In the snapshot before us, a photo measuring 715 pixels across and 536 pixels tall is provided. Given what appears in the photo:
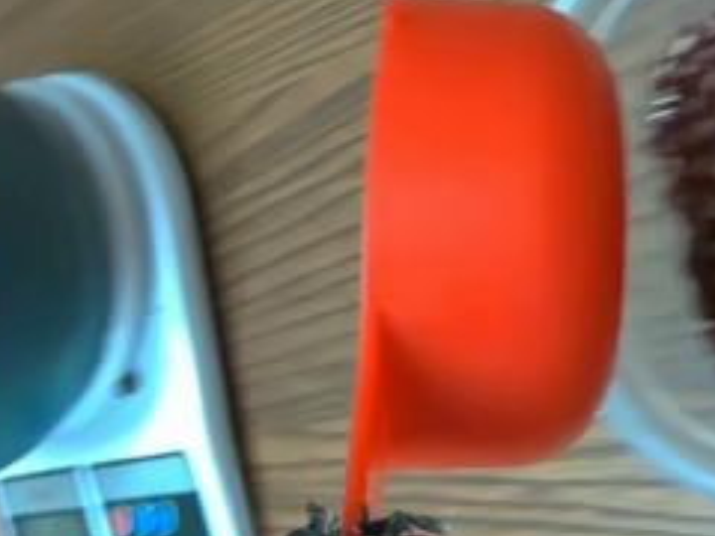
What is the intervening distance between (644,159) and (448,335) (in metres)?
0.13

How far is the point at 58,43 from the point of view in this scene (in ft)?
1.43

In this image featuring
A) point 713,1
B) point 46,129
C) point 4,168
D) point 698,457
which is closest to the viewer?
point 698,457

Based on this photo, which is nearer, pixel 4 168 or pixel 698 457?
pixel 698 457

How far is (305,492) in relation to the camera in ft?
1.13

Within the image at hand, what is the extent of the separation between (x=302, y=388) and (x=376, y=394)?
0.801 ft

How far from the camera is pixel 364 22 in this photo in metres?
0.32

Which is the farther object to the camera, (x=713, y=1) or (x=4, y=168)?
(x=4, y=168)

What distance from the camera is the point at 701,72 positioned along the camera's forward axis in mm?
208

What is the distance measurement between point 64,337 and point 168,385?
46 mm

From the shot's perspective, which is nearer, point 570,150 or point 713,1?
point 570,150

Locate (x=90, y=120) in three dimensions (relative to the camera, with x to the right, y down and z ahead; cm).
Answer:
(-9.9, -5.5, 36.1)

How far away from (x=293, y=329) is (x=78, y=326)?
73 mm

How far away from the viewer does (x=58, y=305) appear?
32.0 cm

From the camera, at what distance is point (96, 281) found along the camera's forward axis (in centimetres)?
33.6

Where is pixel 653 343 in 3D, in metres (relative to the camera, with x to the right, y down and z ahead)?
(0.061, 0.015, 0.198)

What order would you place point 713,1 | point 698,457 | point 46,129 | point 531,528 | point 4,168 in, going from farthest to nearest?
1. point 46,129
2. point 4,168
3. point 531,528
4. point 713,1
5. point 698,457

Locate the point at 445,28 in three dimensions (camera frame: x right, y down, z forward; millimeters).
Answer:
(10, -28, 111)

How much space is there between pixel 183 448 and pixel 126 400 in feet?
0.11

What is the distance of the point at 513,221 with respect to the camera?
101 mm

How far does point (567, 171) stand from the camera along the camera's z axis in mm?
102

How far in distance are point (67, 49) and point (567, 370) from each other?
1.233 feet

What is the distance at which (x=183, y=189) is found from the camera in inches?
14.31
